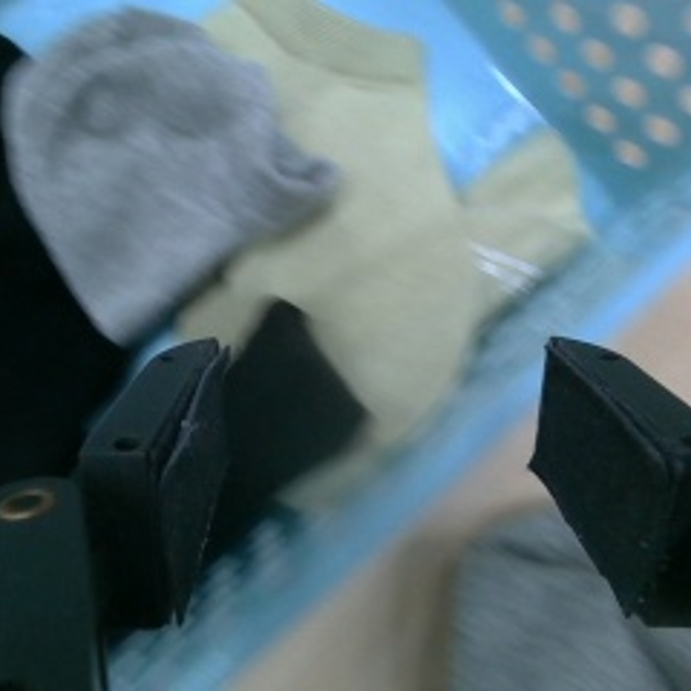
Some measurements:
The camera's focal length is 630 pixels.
I'd like the distance from the camera to the grey sock at (x=159, y=171).
A. 8.9 cm B. 17.7 cm C. 69.8 cm D. 35.2 cm
B
How broad is the grey sock at (x=159, y=171)?
A. 66.3 cm B. 15.5 cm C. 32.1 cm D. 7.5 cm
D
